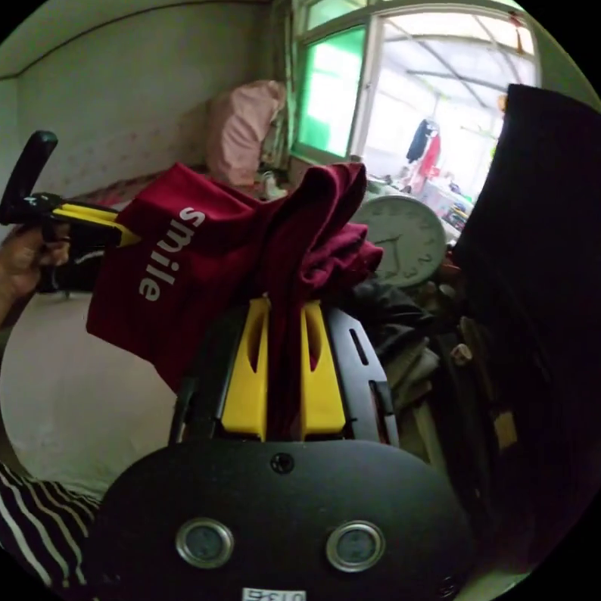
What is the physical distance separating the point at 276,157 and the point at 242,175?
0.290 m

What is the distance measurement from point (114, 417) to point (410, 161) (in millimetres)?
3692

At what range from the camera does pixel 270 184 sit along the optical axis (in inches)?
44.15

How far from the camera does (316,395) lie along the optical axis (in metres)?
0.069

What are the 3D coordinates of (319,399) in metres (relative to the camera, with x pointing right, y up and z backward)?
(0.007, -0.033, -0.067)

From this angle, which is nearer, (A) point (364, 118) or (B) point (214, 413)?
(B) point (214, 413)

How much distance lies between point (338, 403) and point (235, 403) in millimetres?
35

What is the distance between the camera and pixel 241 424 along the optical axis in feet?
0.191

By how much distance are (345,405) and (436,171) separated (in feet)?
11.904

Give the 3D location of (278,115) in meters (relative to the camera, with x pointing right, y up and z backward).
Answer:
(-0.122, 1.315, -1.176)

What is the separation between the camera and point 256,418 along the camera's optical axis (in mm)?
60

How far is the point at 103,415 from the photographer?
0.347 m

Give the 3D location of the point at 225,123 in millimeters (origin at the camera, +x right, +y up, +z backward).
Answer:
(-480, 1200, -1090)

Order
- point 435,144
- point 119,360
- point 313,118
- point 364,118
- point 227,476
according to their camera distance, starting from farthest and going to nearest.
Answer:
point 435,144 > point 313,118 > point 364,118 > point 119,360 > point 227,476

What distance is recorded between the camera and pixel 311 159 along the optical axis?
4.400ft

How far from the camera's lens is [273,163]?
1.376 m

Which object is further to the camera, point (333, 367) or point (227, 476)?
point (333, 367)

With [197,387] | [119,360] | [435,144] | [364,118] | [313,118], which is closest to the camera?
[197,387]

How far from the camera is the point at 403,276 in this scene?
0.564m

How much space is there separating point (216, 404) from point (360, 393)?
1.95 inches

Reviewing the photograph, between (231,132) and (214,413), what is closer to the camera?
(214,413)

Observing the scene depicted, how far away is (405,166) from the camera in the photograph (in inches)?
98.01

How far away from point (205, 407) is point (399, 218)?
0.698 m
